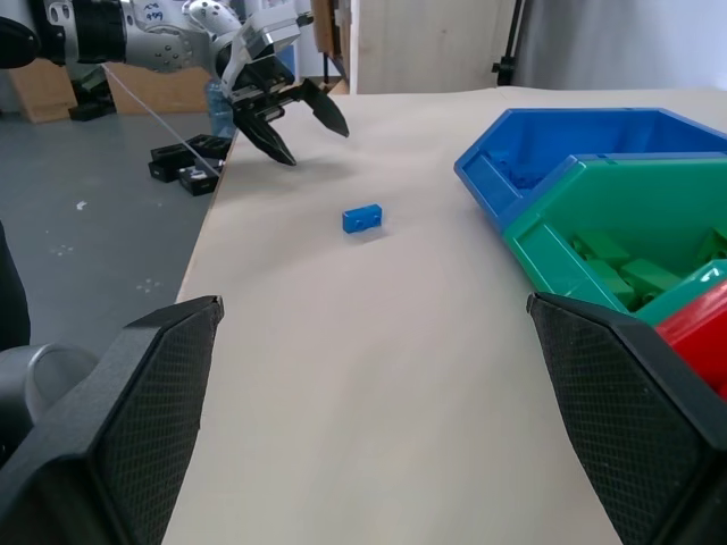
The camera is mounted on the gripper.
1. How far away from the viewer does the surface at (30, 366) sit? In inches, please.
13.8 inches
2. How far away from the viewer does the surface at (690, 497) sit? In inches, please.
2.3 inches
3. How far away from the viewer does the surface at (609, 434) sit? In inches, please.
2.9 inches
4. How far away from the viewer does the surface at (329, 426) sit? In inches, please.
8.2 inches
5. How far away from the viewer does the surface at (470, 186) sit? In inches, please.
14.0 inches
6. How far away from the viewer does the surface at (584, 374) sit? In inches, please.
3.2 inches
